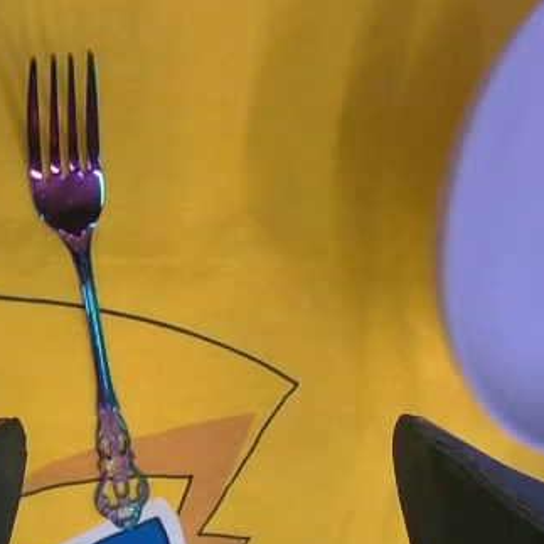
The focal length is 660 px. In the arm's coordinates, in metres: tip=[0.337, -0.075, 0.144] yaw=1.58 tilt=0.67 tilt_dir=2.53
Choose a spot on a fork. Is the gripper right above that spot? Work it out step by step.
Fork: at (68, 196)
Where the gripper would land: (76, 303)
Error right in the image ≈ -0.001 m
Error up in the image ≈ 0.041 m
Image right, in the arm's axes = (cos(yaw), sin(yaw)) = (cos(1.58), sin(1.58)) = (-0.009, 1.000)
Image up, in the arm's axes = (-sin(yaw), cos(yaw)) = (-1.000, -0.009)
Move = error right × image right + error up × image up = -0.001 × (-0.009, 1.000) + 0.041 × (-1.000, -0.009) = (-0.041, -0.001) m
New position = tip + move = (0.337, -0.075) + (-0.041, -0.001) = (0.296, -0.076) m
Distance to move = √((-0.041)² + (-0.001)²) = 0.041 m
Lined up (within 0.02 m)? 0.041 ≥ 0.02, so no
